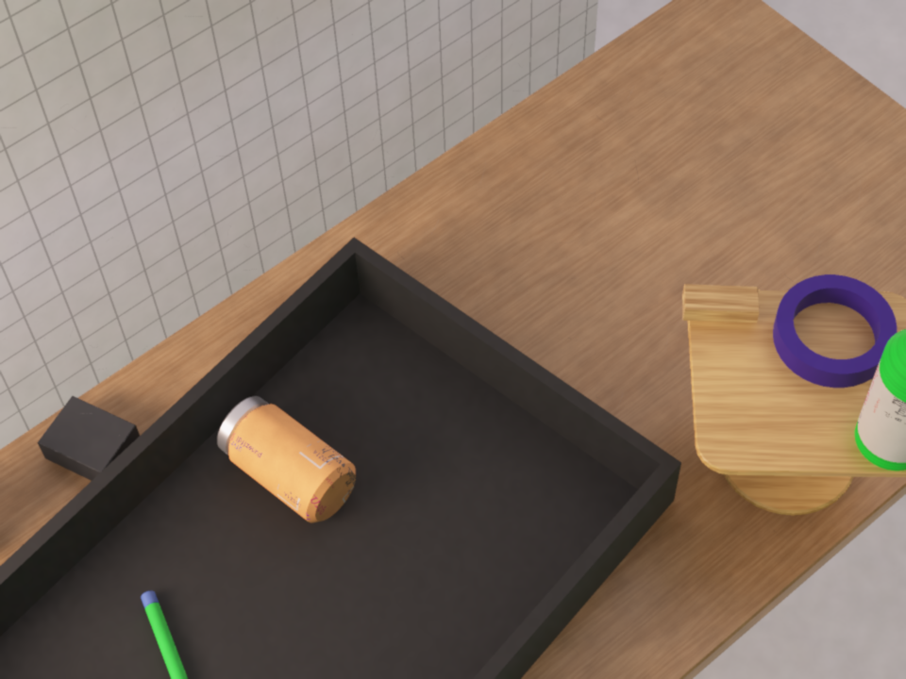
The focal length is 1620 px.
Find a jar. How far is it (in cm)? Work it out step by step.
Position in the image: (287, 458)
Endpoints: (228, 413), (344, 503)
Span in pixels = √((344 - 228)² + (503 - 413)²) = 147 px
Real span ≈ 13.6 cm
Distance = focal length · real span / span in pixels = 1620 · 13.6 / 147 = 149.9 cm
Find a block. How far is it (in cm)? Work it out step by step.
Position in the image: (720, 303)
Endpoints: (682, 302), (757, 304)
Span in pixels = √((757 - 682)² + (304 - 302)²) = 75 px
Real span ≈ 6.7 cm
Distance = focal length · real span / span in pixels = 1620 · 6.7 / 75 = 144.7 cm
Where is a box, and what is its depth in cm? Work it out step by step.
Position in the image: (86, 438)
Endpoints: (72, 471), (102, 409)
Span in pixels = √((102 - 72)² + (471 - 409)²) = 69 px
Real span ≈ 6.5 cm
Distance = focal length · real span / span in pixels = 1620 · 6.5 / 69 = 152.6 cm
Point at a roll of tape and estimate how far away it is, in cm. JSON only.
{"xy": [842, 295], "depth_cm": 146.5}
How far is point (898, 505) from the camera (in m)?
2.497
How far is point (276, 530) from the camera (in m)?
1.519
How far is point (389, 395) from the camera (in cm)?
159.5
